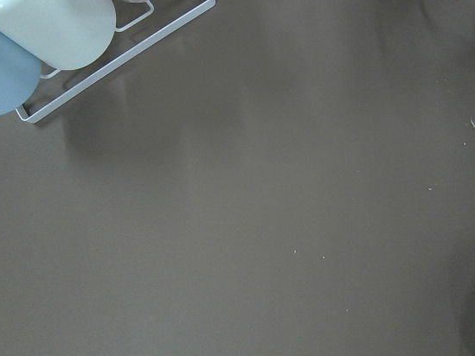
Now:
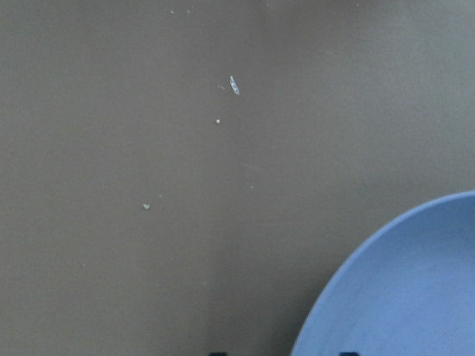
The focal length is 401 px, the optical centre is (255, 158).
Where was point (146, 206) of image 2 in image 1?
[429, 189]
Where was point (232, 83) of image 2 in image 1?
[472, 121]
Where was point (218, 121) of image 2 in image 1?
[465, 144]
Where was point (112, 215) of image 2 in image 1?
[414, 193]
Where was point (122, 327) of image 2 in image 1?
[422, 244]
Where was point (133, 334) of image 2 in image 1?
[427, 247]
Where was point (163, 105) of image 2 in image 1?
[435, 136]
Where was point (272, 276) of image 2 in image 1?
out of view
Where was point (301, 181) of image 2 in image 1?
out of view
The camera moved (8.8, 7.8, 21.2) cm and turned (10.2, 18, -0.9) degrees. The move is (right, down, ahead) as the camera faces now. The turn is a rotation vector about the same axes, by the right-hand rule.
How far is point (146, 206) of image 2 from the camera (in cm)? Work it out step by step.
Match in image 1: (429, 189)
Lens distortion: small
Corrected for the turn = (429, 189) rotated by (-10.2, -18, 0.9) degrees = (295, 259)
Parallax in x = 295 - 146 = 149 px
Pixels from centre = 295 - 255 = 40 px
Depth = (focal length × move right - pixels from centre × move ahead) / parallax = (401 × 8.8 - 40 × 21.2) / 149 = (3528.8 - 848) / 149 = 2680.8 / 149 = 18.0 cm
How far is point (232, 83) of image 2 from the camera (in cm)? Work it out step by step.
Match in image 1: (472, 121)
Lens distortion: small
Corrected for the turn = (472, 121) rotated by (-10.2, -18, 0.9) degrees = (328, 195)
Parallax in y = 195 - 83 = 112 px
Pixels from centre = 195 - 158 = 37 px
Depth = (focal length × move down - pixels from centre × move ahead) / parallax = (401 × 7.8 - 37 × 21.2) / 112 = (3127.8 - 784.4) / 112 = 2343.4 / 112 = 20.9 cm
